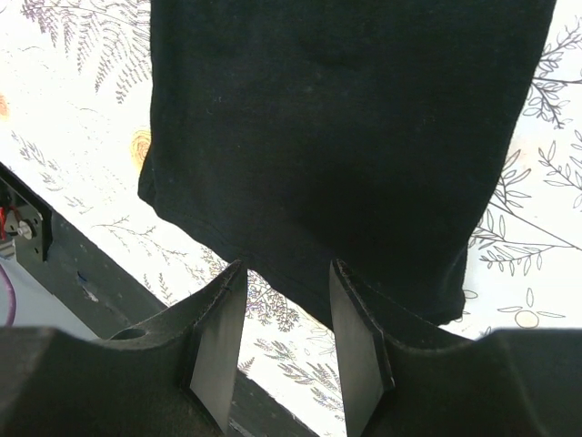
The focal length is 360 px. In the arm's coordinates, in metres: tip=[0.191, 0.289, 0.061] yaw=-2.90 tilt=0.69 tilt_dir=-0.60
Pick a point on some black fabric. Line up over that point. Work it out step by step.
Black fabric: at (326, 129)
Where the gripper would land: (325, 236)
Error right in the image ≈ 0.001 m
Error up in the image ≈ 0.052 m
Image right, in the arm's axes = (cos(yaw), sin(yaw)) = (cos(-2.90), sin(-2.90)) = (-0.971, -0.239)
Image up, in the arm's axes = (-sin(yaw), cos(yaw)) = (0.239, -0.971)
Move = error right · image right + error up · image up = 0.001 · (-0.971, -0.239) + 0.052 · (0.239, -0.971) = (0.011, -0.051) m
Target = tip + move = (0.191, 0.289) + (0.011, -0.051) = (0.202, 0.238) m
Distance to move = √(0.011² + (-0.051)²) = 0.052 m
Lined up to begin with (within 0.02 m)? 0.052 ≥ 0.02, so no
